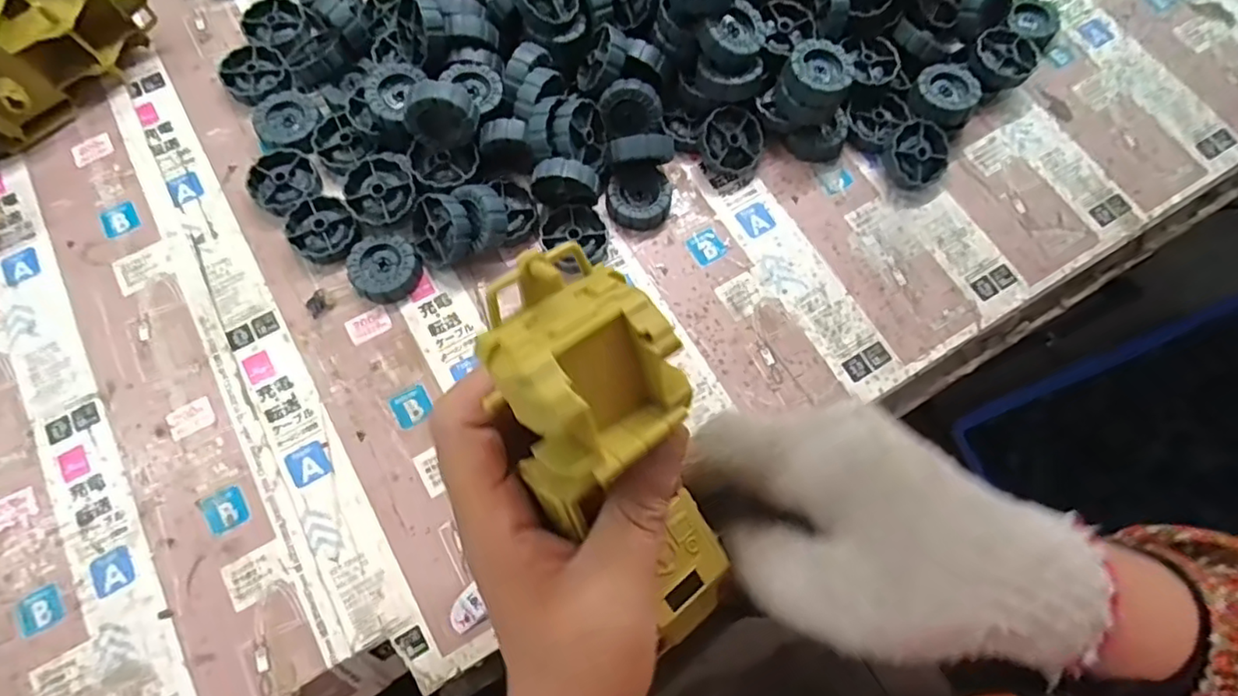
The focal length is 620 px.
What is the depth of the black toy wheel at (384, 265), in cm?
35.2
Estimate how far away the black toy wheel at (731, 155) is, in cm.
37.7
